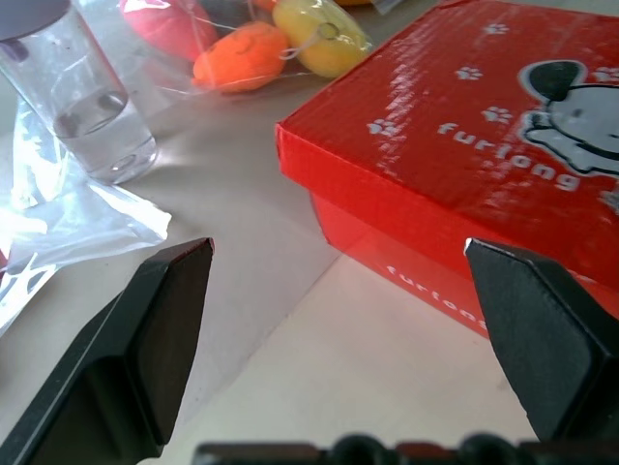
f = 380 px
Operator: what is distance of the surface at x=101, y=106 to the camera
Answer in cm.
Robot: 22.8 centimeters
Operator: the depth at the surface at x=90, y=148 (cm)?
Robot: 23.0 centimeters
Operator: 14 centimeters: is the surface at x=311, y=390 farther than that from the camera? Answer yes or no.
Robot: Yes
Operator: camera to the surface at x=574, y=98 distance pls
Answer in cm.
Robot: 16.3 centimeters
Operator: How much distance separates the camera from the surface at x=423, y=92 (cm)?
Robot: 17.3 centimeters
